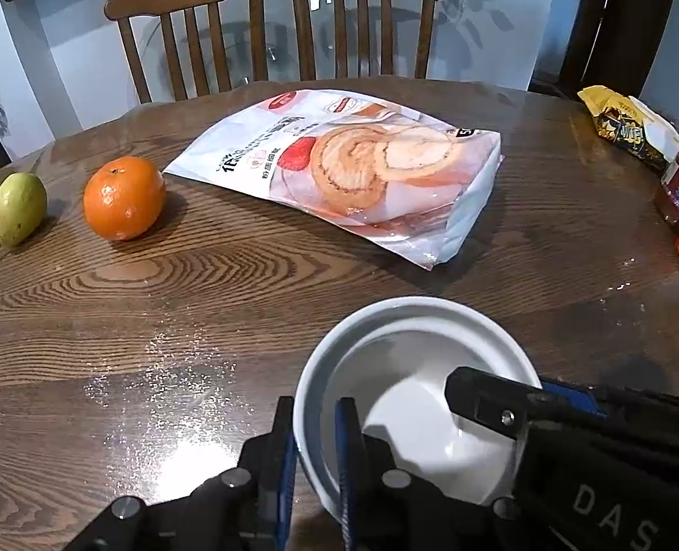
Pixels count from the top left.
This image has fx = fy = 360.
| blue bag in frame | Nope. |
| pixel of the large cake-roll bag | column 350, row 169 |
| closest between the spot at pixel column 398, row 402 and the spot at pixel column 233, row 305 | spot at pixel column 398, row 402 |
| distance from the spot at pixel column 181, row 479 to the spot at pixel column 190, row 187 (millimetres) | 206 |
